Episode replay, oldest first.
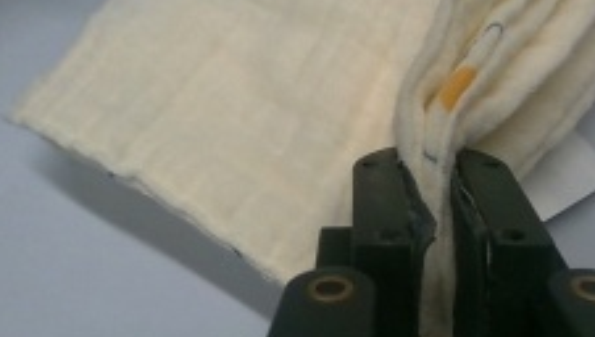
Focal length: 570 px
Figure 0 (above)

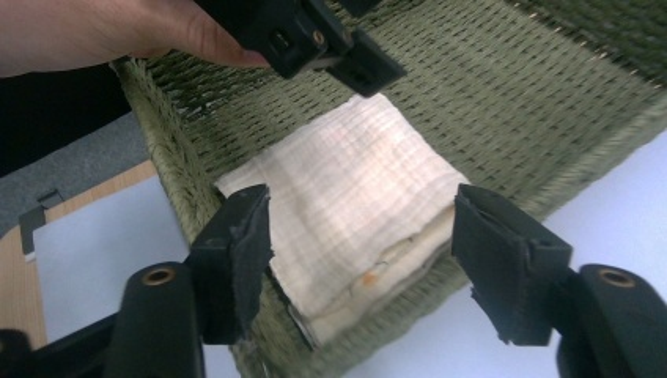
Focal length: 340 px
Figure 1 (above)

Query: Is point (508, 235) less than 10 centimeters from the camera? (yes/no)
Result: Yes.
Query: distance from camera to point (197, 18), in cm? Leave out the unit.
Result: 15.0
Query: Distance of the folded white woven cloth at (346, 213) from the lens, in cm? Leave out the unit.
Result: 23.3
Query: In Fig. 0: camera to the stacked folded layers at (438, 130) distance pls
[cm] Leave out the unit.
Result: 10.8
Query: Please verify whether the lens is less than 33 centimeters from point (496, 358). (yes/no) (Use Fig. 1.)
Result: Yes.
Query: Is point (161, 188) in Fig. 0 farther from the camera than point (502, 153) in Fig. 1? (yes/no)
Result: No.
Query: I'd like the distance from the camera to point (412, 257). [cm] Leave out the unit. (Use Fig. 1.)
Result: 21.6
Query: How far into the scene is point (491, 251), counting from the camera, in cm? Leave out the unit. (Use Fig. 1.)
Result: 7.9
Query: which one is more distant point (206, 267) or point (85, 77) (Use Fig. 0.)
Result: point (85, 77)
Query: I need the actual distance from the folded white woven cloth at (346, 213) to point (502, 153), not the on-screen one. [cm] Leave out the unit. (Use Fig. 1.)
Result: 13.8
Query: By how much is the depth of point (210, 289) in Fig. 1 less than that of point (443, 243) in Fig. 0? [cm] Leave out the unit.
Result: 2.5
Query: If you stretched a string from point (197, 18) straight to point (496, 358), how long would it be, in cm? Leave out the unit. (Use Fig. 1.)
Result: 24.2
